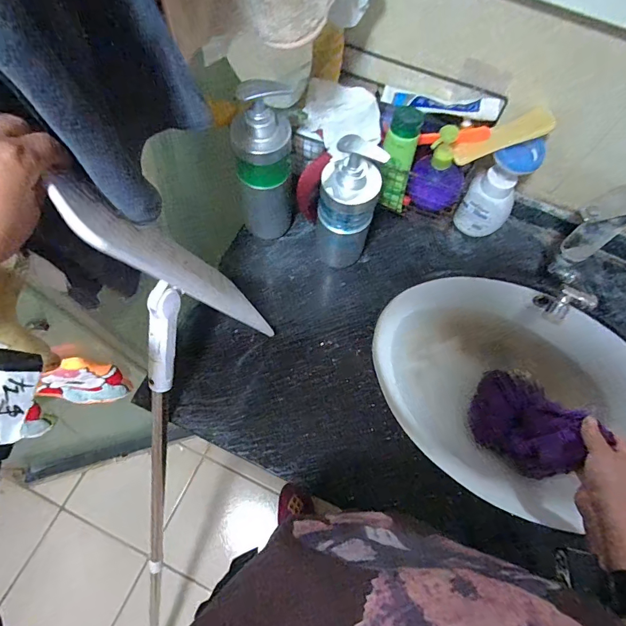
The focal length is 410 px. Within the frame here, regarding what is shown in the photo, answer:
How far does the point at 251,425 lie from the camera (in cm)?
56.7

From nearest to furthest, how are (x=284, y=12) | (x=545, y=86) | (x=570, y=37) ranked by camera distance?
(x=284, y=12) → (x=570, y=37) → (x=545, y=86)

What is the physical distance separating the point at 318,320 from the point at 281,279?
89mm

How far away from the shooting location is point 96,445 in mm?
1299

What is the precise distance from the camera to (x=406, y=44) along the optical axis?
55.8 cm

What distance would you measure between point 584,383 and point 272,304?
0.572 m

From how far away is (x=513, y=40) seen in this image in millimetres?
492

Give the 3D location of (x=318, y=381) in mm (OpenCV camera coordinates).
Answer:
(8, 99, 594)

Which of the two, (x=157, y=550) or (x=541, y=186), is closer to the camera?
(x=541, y=186)

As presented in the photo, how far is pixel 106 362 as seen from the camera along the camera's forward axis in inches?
25.00

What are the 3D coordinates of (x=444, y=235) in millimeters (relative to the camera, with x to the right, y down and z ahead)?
(218, -128, 679)

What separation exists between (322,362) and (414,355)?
20.3cm

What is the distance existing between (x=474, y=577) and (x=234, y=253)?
1.739 ft

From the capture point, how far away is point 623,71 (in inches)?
18.42

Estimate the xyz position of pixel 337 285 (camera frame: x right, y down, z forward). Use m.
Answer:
(0.039, -0.043, 0.640)

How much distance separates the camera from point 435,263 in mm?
678

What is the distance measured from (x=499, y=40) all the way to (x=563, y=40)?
0.237ft

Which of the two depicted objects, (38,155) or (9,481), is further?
(9,481)

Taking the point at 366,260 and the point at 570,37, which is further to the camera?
the point at 366,260

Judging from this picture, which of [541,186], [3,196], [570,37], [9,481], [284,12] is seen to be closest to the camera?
[3,196]

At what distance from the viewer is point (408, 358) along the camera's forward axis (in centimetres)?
71.6

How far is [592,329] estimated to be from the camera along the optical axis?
67.9cm

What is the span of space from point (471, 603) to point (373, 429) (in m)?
0.331
